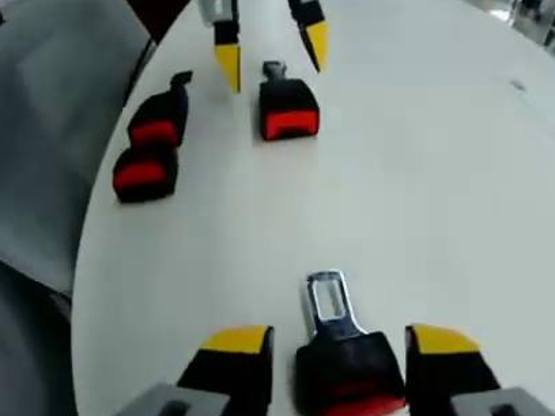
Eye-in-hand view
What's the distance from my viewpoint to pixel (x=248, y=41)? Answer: 39.2 cm
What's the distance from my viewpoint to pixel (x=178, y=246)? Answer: 19.1 cm
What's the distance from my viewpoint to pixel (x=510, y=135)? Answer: 25.7 cm
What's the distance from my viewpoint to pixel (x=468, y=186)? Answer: 21.1 cm
